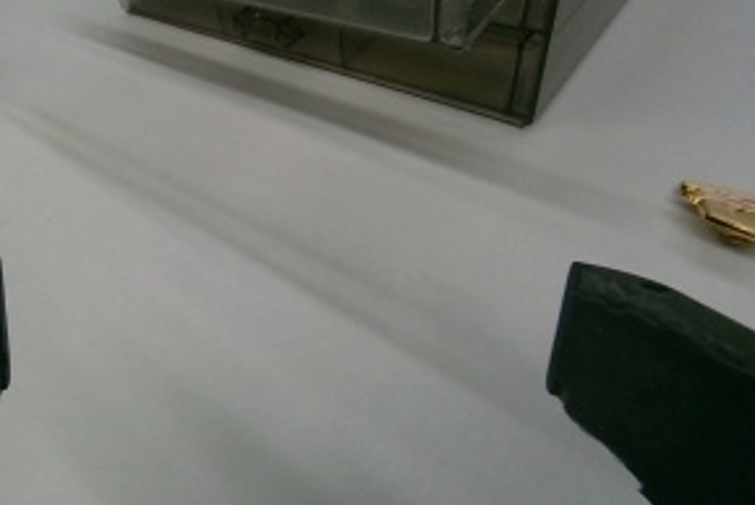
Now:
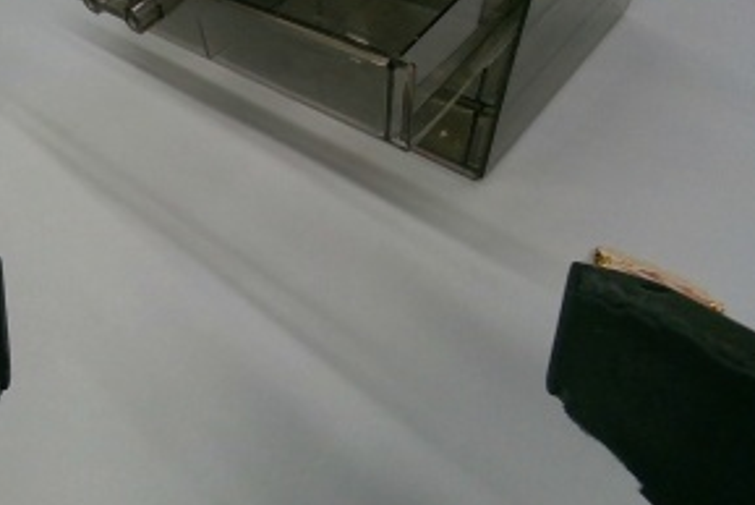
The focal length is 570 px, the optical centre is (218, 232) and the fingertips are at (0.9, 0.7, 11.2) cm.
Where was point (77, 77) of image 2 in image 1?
[78, 72]
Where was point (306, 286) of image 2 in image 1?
[341, 252]
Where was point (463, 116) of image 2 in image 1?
[503, 61]
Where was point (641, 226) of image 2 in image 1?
[728, 157]
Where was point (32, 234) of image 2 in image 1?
[33, 231]
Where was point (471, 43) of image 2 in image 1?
out of view
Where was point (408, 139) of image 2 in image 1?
[462, 36]
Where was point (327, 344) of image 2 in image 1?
[372, 311]
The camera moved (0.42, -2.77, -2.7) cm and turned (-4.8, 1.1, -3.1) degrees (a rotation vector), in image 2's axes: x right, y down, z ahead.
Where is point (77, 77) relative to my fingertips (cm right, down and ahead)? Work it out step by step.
Same point in image 1: (78, 72)
Lens distortion: small
Without the rotation = (78, 72) rotated by (4.8, -1.1, 3.1) degrees = (73, 10)
Parallax in y = 10 - 77 = -67 px
Pixels from centre = 10 - 232 = -222 px
Depth = (focal length · move down - pixels from centre · move ahead) / parallax = (570 · (-2.77) - (-222) · (-2.7)) / (-67) = (-1578.9 - 599.4) / (-67) = -2178.3 / (-67) = 32.5 cm
Right of the camera = (x - centre x) · depth / focal length = (77 - 218) · 32.5 / 570 = -8.0 cm
Down from the camera = (y - centre y) · depth / focal length = (77 - 232) · 32.5 / 570 = -8.8 cm
Offset = (right, down, depth) - fingertips = (-8.0, -8.8, 32.5) - (0.9, 0.7, 11.2) = (-8.9, -9.5, 21.3) cm
Would the fingertips close on that exact spot? no
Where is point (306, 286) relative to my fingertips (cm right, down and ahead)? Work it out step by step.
Same point in image 1: (341, 252)
Lens distortion: small
Without the rotation = (341, 252) rotated by (4.8, -1.1, 3.1) degrees = (330, 211)
Parallax in y = 211 - 286 = -75 px
Pixels from centre = 211 - 232 = -21 px
Depth = (focal length · move down - pixels from centre · move ahead) / parallax = (570 · (-2.77) - (-21) · (-2.7)) / (-75) = (-1578.9 - 56.7) / (-75) = -1635.6 / (-75) = 21.8 cm
Right of the camera = (x - centre x) · depth / focal length = (306 - 218) · 21.8 / 570 = 3.4 cm
Down from the camera = (y - centre y) · depth / focal length = (286 - 232) · 21.8 / 570 = 2.1 cm
Offset = (right, down, depth) - fingertips = (3.4, 2.1, 21.8) - (0.9, 0.7, 11.2) = (2.5, 1.4, 10.6) cm
Would the fingertips close on that exact spot? no
